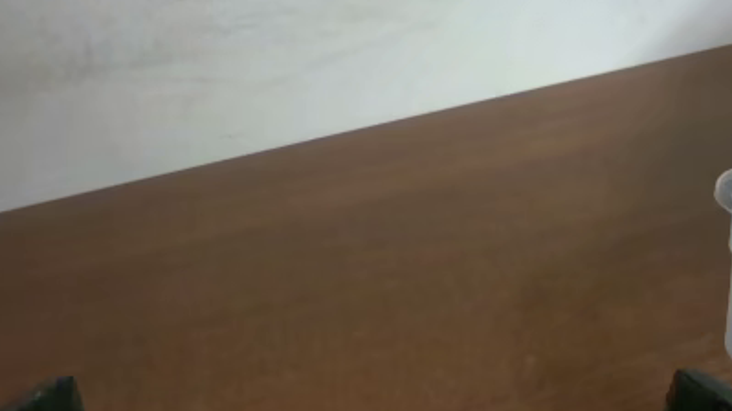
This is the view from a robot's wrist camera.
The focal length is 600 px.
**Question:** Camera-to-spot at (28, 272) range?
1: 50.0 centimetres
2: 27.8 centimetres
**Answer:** 1

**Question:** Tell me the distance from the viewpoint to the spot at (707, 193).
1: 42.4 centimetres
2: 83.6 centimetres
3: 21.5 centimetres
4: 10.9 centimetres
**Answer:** 1

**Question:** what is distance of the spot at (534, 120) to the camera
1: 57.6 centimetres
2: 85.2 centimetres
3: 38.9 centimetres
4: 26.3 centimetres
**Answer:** 1

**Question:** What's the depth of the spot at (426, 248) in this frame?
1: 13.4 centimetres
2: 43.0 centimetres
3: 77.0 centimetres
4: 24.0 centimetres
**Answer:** 2

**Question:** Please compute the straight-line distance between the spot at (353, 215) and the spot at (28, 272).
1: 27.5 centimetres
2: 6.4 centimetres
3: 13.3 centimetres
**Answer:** 1

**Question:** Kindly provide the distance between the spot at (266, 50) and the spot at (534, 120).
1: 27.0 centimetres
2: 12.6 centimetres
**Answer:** 1

